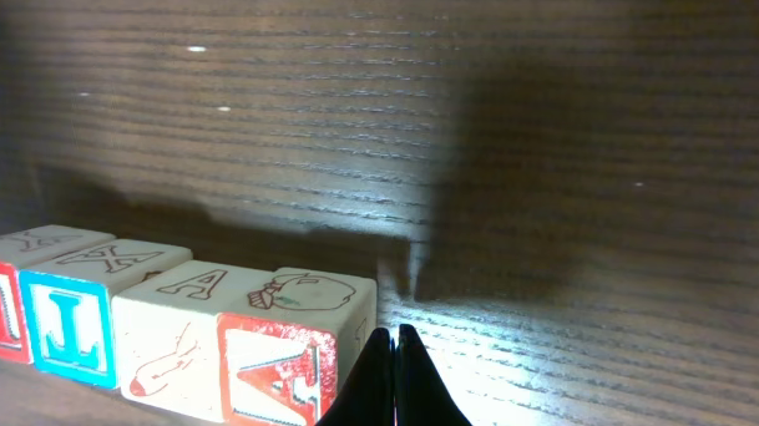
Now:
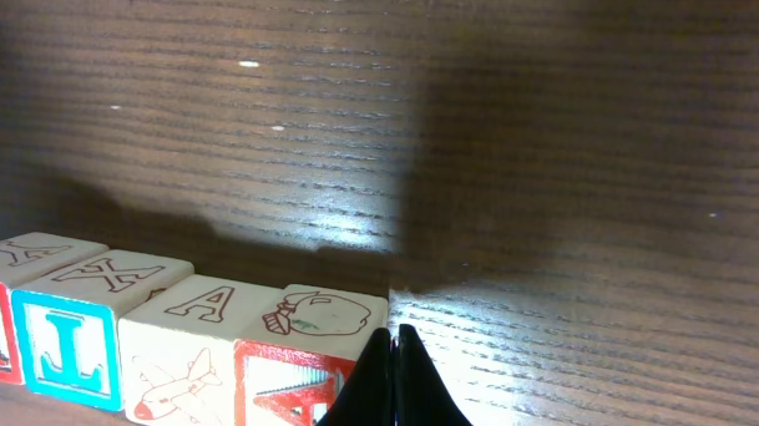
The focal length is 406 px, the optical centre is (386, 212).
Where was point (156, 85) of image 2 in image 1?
[119, 72]
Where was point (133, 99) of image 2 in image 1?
[101, 86]
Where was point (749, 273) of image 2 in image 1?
[690, 244]
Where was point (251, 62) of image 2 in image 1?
[198, 47]
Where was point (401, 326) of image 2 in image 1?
on the gripper
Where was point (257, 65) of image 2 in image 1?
[204, 49]
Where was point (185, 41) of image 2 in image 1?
[141, 30]
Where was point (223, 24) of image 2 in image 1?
[173, 11]
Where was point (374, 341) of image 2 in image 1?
on the gripper
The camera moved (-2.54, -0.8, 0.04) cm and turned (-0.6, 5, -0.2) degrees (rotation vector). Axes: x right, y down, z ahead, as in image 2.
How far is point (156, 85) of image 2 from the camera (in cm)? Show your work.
Same point in image 1: (119, 72)
Lens distortion: small
With the camera's turn undone = (119, 72) rotated by (0.6, -5, 0.2) degrees = (64, 57)
Parallax in x = 64 - 156 = -92 px
Pixels from centre = 64 - 386 = -322 px
Depth = (focal length * move right - pixels from centre * move ahead) / parallax = (406 * (-2.54) - (-322) * 0.04) / (-92) = (-1031.24 - (-12.88)) / (-92) = -1018.36 / (-92) = 11.1 cm
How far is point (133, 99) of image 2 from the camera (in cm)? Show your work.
Same point in image 1: (101, 86)
Lens distortion: small
With the camera's turn undone = (101, 86) rotated by (0.6, -5, 0.2) degrees = (44, 71)
Parallax in x = 44 - 133 = -89 px
Pixels from centre = 44 - 386 = -342 px
Depth = (focal length * move right - pixels from centre * move ahead) / parallax = (406 * (-2.54) - (-342) * 0.04) / (-89) = (-1031.24 - (-13.68)) / (-89) = -1017.56 / (-89) = 11.4 cm
